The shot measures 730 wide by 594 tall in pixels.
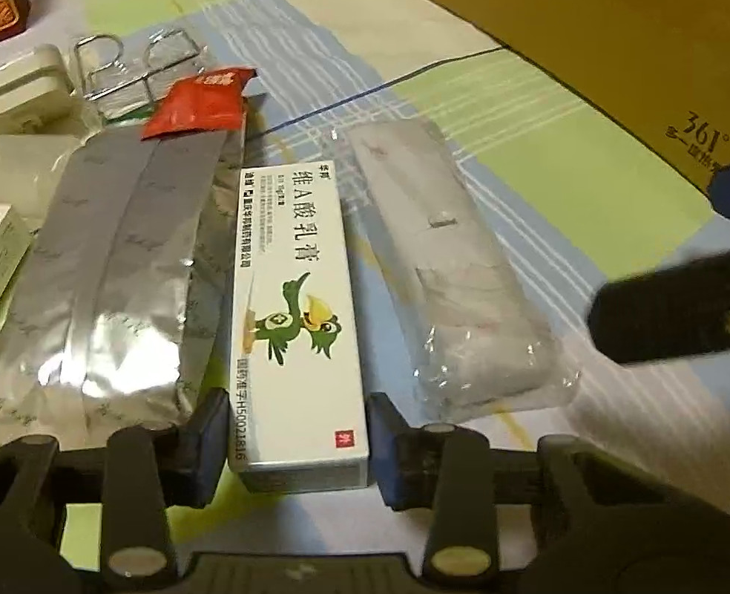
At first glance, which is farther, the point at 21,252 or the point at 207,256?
the point at 21,252

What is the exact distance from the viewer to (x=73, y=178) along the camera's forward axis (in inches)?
8.20

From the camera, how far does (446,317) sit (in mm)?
176

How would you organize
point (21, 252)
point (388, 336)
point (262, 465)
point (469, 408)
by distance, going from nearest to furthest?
point (262, 465), point (469, 408), point (388, 336), point (21, 252)

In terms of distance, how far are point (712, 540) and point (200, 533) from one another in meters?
0.139

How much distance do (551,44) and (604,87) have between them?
42mm

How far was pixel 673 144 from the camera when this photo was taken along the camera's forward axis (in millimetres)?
239

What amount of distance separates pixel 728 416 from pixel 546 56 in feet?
0.716

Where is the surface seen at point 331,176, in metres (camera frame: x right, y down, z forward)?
(-0.012, -0.044, 0.201)

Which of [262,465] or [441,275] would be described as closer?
[262,465]

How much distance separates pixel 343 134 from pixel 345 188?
0.033 m

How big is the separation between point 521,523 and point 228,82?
0.717ft

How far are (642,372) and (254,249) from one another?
14.5 cm

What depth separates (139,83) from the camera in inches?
10.64

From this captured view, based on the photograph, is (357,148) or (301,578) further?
(357,148)

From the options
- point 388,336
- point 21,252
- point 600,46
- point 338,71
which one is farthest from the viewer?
point 338,71

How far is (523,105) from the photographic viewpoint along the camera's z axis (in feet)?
0.909

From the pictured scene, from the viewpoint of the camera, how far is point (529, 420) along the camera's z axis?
17.5 centimetres

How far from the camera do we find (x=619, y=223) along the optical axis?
226 mm

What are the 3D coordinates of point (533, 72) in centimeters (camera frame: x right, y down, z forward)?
(10.2, -13.0, 29.9)

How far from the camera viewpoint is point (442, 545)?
6.8 cm

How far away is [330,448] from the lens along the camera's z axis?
0.139m

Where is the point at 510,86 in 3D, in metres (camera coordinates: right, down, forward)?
(0.083, -0.116, 0.288)
